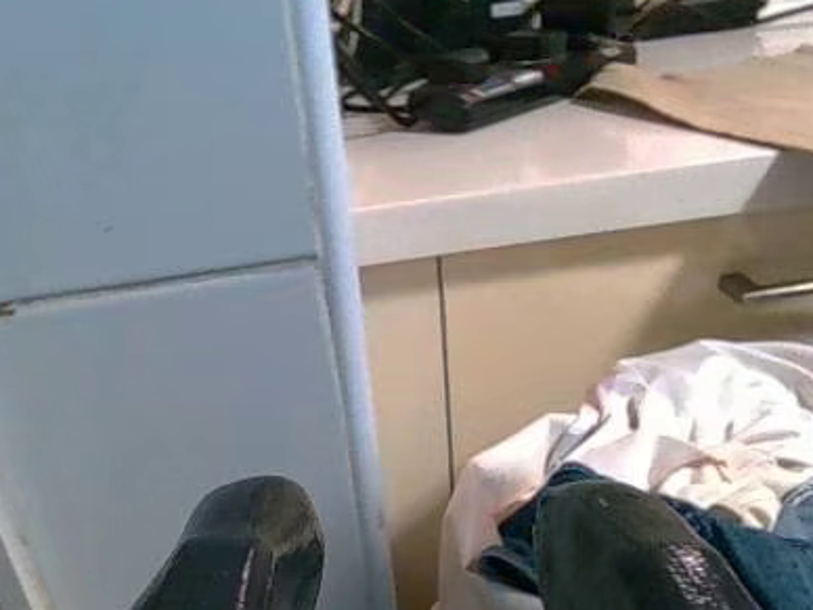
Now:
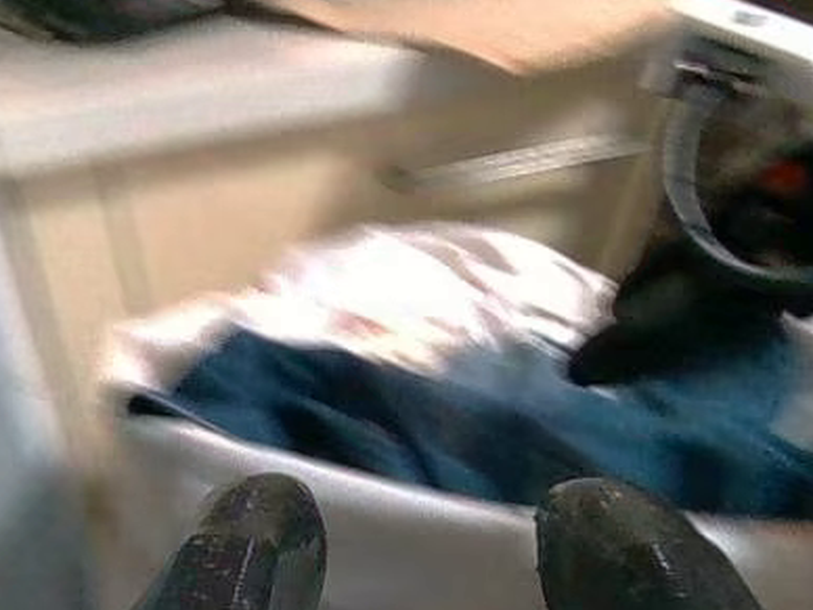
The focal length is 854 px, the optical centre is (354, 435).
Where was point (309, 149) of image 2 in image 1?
[648, 252]
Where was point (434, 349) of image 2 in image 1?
[780, 495]
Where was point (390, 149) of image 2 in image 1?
[734, 253]
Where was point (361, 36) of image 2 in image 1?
[714, 131]
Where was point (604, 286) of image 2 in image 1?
out of view
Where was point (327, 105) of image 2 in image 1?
[675, 209]
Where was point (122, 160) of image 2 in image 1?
[461, 256]
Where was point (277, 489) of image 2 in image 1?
on the gripper
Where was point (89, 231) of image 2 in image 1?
[418, 321]
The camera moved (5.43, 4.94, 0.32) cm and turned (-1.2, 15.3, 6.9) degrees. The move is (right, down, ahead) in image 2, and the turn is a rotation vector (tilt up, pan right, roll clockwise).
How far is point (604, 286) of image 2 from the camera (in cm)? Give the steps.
Same point in image 1: out of view, so can't triangulate
Depth ≈ 54.0 cm
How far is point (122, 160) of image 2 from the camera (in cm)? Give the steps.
Same point in image 1: (461, 256)
Lens distortion: small
Corrected for the turn = (461, 256) rotated by (1.2, -15.3, -6.9) degrees = (208, 238)
Shift in x = 208 - 122 = 86 px
Pixels from centre = 208 - 354 = -146 px
Depth = (focal length * move right - pixels from centre * move ahead) / shift = (854 * 5.43 - (-146) * 0.32) / 86 = (4637.22 - (-46.72)) / 86 = 4683.94 / 86 = 54.5 cm
